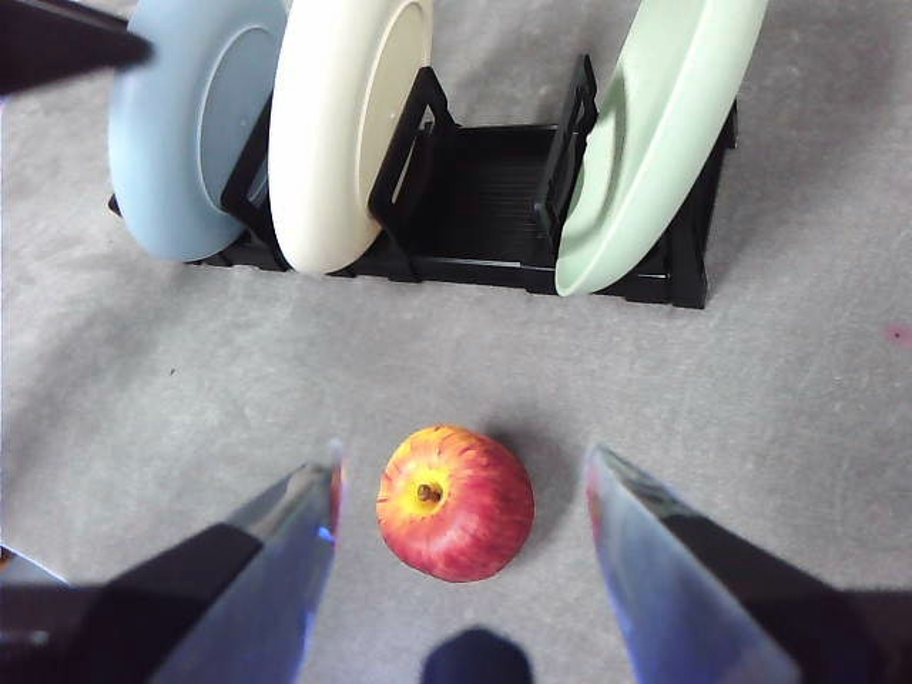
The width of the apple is 7.3 centimeters.
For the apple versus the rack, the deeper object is the rack.
